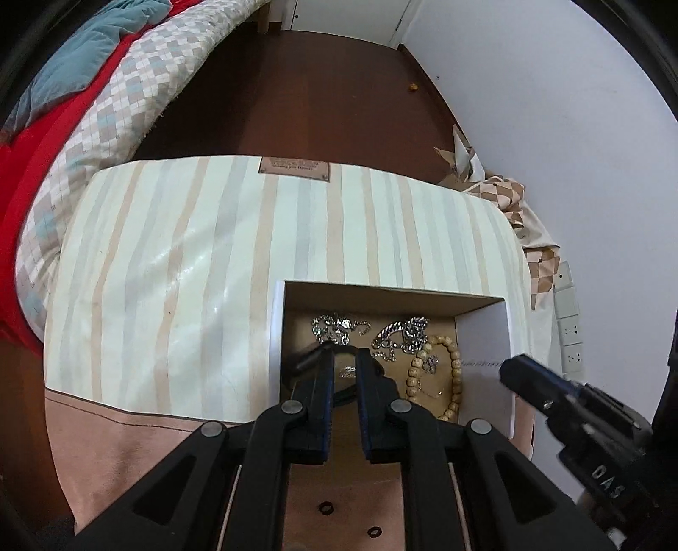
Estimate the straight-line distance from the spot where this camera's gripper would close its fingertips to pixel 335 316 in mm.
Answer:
82

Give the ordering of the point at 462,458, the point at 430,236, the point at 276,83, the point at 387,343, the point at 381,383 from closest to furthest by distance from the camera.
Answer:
1. the point at 462,458
2. the point at 381,383
3. the point at 387,343
4. the point at 430,236
5. the point at 276,83

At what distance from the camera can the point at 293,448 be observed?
0.066m

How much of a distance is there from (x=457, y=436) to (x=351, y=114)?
1198 mm

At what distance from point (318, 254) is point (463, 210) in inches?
7.88

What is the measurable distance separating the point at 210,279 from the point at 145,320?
0.227 feet

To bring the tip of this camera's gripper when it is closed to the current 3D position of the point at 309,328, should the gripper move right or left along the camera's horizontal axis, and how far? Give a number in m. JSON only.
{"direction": "left", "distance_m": 0.025}

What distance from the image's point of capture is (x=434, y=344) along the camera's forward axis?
0.227m

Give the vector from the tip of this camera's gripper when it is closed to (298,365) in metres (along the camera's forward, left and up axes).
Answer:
(0.039, 0.029, -0.018)

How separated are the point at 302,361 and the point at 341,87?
4.436 ft

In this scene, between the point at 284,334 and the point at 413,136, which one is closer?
the point at 284,334

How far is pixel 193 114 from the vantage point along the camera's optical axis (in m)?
0.757

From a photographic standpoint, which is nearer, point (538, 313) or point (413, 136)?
point (538, 313)

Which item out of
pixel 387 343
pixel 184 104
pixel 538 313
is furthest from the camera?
pixel 184 104

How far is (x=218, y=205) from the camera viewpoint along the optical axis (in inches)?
8.49

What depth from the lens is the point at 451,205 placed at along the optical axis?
0.955ft

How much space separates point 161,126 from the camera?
703 mm

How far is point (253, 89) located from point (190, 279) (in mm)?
1155

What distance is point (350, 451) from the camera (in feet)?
0.609

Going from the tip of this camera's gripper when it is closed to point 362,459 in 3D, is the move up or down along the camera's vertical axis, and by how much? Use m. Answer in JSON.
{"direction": "down", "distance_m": 0.111}

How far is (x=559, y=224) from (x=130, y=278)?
1015 mm

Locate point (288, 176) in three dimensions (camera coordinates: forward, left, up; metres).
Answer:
(0.243, 0.053, 0.113)

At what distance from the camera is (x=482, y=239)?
0.945 feet

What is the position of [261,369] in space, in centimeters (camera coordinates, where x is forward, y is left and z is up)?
(18.8, 6.2, -6.4)

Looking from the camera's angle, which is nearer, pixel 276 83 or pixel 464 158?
pixel 464 158

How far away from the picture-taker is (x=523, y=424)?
23.5 centimetres

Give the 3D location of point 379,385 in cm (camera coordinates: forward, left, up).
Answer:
(9.4, -1.5, -3.7)
